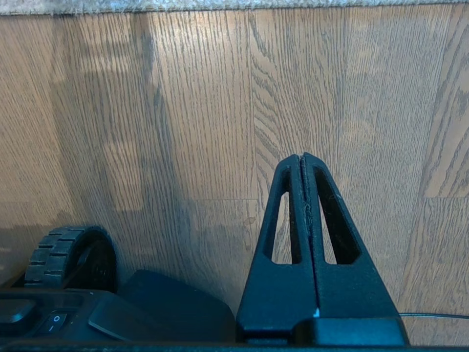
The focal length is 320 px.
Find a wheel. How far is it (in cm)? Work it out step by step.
Pixel: (73, 257)
Edge pixels: (31, 256), (115, 259)
Size in the image = sqrt((115 - 31)^2 + (259 - 256)^2) = 84 px
Real size: about 12.3 cm
Depth = focal length * real size / size in the image = 320 * 12.3 / 84 = 46.9 cm
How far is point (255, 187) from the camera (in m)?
0.486
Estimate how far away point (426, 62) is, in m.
0.402
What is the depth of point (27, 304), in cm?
33.7
